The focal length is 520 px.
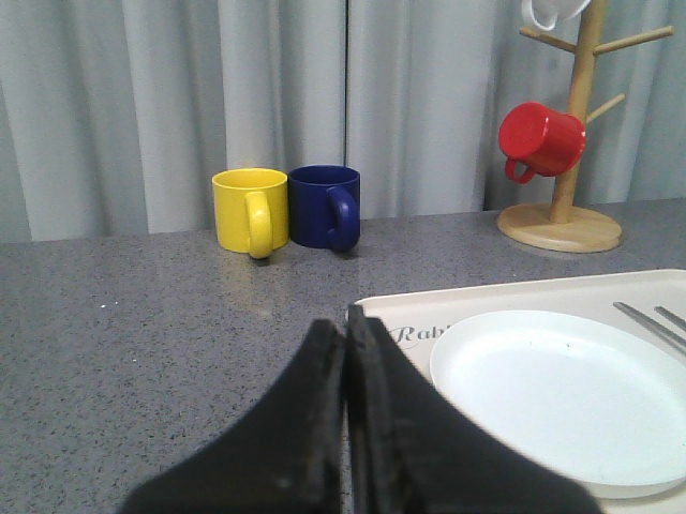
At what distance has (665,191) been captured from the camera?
2.726ft

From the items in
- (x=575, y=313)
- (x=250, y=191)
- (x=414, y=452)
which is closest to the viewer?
(x=414, y=452)

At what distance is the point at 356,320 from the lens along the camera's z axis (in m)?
0.12

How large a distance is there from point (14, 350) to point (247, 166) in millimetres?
328

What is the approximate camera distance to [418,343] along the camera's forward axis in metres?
0.45

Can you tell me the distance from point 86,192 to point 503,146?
50.7 centimetres

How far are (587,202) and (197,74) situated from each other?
0.58 m

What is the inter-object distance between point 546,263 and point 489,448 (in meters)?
0.56

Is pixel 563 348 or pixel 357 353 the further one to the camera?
pixel 563 348

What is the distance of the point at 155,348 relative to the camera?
17.33 inches

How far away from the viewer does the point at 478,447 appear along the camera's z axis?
0.222ft

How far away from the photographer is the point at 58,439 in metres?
0.35

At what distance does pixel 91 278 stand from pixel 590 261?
544 mm

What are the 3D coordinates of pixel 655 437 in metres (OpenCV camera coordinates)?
(0.201, 0.132, 0.341)

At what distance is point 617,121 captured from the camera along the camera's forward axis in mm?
744

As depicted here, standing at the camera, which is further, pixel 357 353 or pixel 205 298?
pixel 205 298

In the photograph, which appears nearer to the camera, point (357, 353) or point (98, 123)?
point (357, 353)

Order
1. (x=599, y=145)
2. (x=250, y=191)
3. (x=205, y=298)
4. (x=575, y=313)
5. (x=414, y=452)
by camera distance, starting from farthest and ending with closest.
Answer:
(x=599, y=145), (x=250, y=191), (x=205, y=298), (x=575, y=313), (x=414, y=452)

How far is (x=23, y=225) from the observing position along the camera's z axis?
657 millimetres

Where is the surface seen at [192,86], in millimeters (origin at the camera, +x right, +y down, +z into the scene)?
(-186, -180, 648)

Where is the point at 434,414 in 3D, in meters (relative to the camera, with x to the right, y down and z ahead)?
(0.013, 0.026, 0.076)

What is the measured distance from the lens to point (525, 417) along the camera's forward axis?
0.36m

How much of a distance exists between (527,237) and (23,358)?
53.6cm
